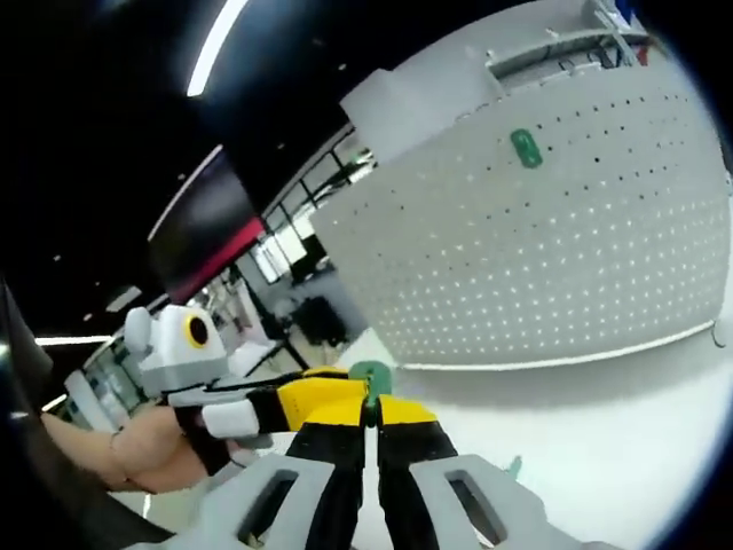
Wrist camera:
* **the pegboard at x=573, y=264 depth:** 216 millimeters.
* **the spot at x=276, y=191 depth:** 4554 millimeters.
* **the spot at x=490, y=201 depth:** 245 millimeters.
